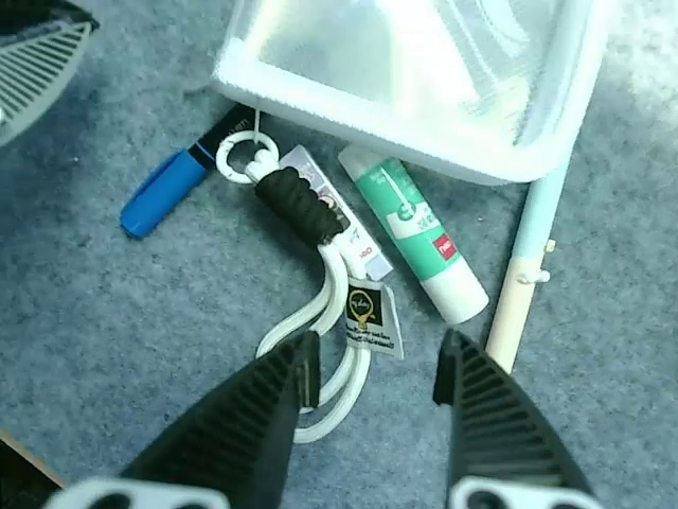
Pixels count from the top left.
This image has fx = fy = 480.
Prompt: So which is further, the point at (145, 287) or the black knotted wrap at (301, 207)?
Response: The point at (145, 287).

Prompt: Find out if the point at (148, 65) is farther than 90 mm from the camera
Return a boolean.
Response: True

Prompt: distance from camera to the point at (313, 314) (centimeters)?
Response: 18.8 cm.

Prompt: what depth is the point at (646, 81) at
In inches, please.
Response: 7.8 in.

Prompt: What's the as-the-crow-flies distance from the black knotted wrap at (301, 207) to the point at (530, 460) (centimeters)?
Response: 11.1 cm.

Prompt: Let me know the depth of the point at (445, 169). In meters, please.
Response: 0.172 m.

